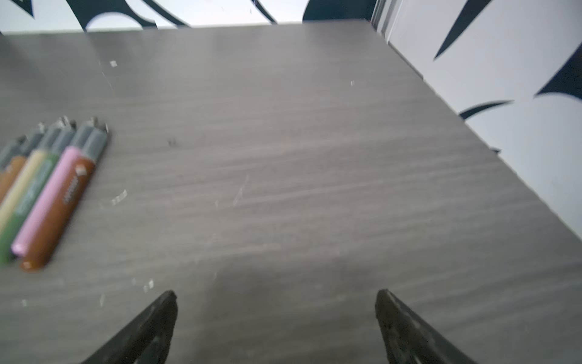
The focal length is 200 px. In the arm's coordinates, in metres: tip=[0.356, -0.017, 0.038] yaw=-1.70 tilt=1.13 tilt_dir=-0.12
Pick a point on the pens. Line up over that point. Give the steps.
Pens: pixel (53, 195)
Spot straight below the gripper: (278, 310)
Error right in the picture ≈ -0.159 m
Error up in the picture ≈ 0.066 m
Picture right, in the arm's axes = (cos(yaw), sin(yaw)) = (cos(-1.70), sin(-1.70)) = (-0.129, -0.992)
Picture up, in the arm's axes = (-sin(yaw), cos(yaw)) = (0.992, -0.129)
Move = error right × picture right + error up × picture up = -0.159 × (-0.129, -0.992) + 0.066 × (0.992, -0.129) = (0.086, 0.149) m
New position = tip + move = (0.356, -0.017) + (0.086, 0.149) = (0.442, 0.132) m
Distance to move = √(0.086² + 0.149²) = 0.172 m
Lined up before moving (within 0.02 m)? 0.172 ≥ 0.02, so no
